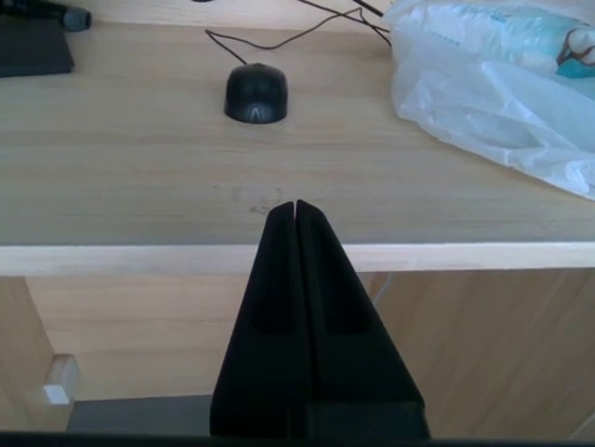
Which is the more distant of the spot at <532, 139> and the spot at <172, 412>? the spot at <172, 412>
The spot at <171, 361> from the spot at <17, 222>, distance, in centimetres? about 85.6 centimetres
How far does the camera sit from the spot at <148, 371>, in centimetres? about 98.3 centimetres
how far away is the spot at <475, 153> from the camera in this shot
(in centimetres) about 31.4 centimetres
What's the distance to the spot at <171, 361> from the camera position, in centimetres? about 97.6 centimetres
